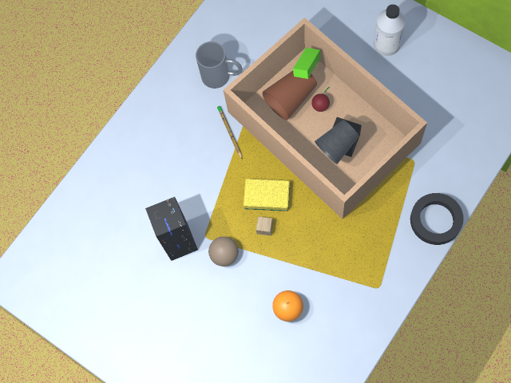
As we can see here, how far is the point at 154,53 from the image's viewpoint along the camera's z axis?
2788 millimetres

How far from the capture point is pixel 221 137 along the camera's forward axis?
6.561 ft

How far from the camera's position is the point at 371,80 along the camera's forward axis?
6.203ft

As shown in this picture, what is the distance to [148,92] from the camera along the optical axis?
2.051 meters

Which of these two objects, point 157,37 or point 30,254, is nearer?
point 30,254

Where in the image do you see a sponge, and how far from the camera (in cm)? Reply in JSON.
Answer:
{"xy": [267, 195], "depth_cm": 191.5}

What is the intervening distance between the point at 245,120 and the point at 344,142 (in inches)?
9.62

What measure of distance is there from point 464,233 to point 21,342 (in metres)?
1.355

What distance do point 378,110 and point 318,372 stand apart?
2.047 feet

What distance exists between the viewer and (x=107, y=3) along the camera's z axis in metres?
2.863

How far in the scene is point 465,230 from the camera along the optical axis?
2.524 m

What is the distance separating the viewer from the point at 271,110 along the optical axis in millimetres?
2011

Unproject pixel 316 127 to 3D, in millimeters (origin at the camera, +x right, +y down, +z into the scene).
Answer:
(144, -152, 1989)

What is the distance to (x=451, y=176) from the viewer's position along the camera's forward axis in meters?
1.932

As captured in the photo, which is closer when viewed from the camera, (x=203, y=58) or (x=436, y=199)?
(x=436, y=199)

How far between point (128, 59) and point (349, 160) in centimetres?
110.9

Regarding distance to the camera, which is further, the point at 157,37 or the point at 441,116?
the point at 157,37

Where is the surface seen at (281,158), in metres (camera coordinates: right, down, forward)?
(0.060, -0.076, 1.944)

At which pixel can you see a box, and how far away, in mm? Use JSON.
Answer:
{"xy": [172, 228], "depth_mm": 1724}
